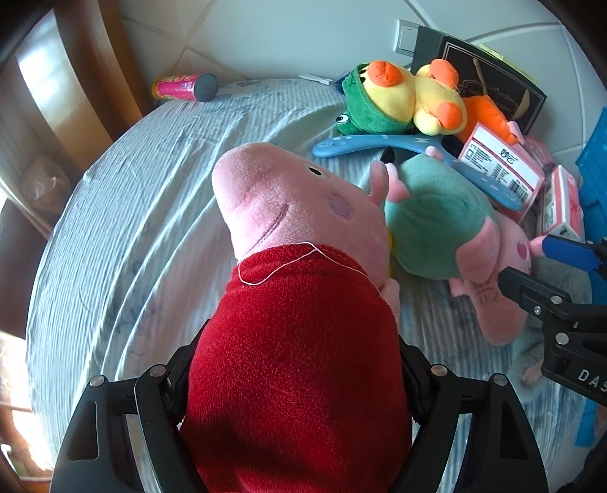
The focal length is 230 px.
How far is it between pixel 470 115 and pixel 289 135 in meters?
0.282

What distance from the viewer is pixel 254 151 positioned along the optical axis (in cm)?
10.8

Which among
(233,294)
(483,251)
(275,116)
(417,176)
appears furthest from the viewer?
(275,116)

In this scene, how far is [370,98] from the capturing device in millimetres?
230

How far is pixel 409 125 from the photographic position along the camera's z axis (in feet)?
0.803

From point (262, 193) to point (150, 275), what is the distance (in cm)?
18.3

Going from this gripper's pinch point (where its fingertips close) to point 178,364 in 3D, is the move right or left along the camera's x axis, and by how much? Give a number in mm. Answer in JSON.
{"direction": "left", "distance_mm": 46}

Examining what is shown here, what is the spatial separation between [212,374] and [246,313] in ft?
0.077

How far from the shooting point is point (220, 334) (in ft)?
0.238

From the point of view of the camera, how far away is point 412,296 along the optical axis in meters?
0.197

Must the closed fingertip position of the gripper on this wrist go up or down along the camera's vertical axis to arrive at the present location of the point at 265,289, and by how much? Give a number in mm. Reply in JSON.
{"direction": "up", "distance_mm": 24}

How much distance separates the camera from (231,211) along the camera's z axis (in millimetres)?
107

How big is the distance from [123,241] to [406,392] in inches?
12.83

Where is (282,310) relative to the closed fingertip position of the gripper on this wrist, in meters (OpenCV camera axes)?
(-0.005, -0.018, -0.058)

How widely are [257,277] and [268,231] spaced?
21mm

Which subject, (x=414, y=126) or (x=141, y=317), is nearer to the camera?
(x=141, y=317)

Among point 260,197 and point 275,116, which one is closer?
point 260,197

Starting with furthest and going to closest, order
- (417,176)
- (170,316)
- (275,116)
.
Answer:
(275,116) > (170,316) > (417,176)

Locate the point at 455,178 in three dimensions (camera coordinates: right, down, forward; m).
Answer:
(0.129, -0.067, 0.154)

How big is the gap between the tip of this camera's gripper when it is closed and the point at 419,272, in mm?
112

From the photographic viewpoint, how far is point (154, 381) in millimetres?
62

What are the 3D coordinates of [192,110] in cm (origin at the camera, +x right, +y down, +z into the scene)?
(-21.9, -30.1, 36.9)

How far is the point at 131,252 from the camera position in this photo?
22.3 cm

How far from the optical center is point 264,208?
9.9 cm

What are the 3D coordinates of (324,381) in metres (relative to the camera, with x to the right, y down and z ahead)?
(0.007, 0.035, 0.060)

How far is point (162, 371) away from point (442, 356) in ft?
0.700

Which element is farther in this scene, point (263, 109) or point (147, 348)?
point (263, 109)
